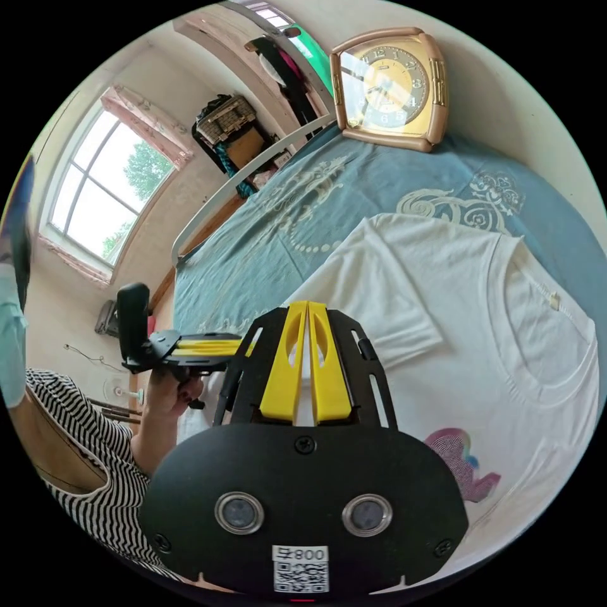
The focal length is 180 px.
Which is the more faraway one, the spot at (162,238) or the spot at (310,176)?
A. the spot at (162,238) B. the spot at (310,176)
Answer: A
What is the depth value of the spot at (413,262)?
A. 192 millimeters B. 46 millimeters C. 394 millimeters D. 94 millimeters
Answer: A
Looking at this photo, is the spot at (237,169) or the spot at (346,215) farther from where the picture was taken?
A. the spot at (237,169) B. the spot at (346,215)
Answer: A
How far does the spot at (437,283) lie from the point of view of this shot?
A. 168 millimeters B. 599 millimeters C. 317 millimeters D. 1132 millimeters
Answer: A
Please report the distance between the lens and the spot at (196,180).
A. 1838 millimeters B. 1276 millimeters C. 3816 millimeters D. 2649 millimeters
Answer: A
